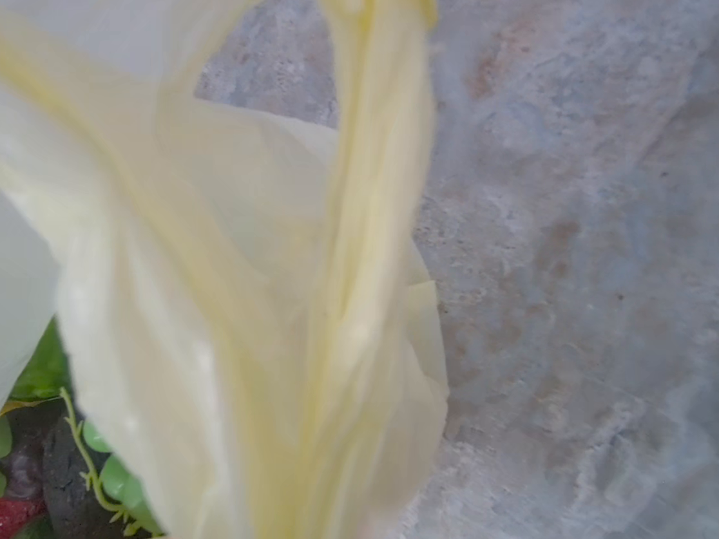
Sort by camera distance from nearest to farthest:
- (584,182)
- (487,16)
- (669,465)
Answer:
(669,465) → (584,182) → (487,16)

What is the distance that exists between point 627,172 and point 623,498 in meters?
0.090

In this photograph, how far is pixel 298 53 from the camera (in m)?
0.202

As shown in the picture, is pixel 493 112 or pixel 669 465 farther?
pixel 493 112

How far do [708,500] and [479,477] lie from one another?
0.059 metres

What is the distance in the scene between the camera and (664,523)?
0.127 m

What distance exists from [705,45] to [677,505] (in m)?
0.121

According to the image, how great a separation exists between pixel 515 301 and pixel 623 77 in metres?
0.070

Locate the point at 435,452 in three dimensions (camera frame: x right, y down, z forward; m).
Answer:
(0.027, 0.062, 0.155)

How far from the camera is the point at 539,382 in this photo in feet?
0.476

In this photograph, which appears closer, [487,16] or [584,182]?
[584,182]

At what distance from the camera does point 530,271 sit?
0.151m

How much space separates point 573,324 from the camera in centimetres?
14.4

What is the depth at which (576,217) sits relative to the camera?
148mm

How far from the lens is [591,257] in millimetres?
145

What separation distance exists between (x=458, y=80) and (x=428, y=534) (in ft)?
0.508

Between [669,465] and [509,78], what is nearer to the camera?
[669,465]

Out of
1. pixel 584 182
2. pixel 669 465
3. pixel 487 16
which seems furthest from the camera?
pixel 487 16

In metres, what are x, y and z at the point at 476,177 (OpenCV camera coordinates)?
(0.040, -0.030, 0.163)

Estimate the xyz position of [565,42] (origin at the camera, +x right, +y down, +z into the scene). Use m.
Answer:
(0.065, -0.068, 0.157)

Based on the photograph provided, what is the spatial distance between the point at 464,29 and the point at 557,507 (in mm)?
157

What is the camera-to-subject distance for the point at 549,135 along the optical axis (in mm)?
155

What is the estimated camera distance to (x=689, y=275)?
0.440 feet
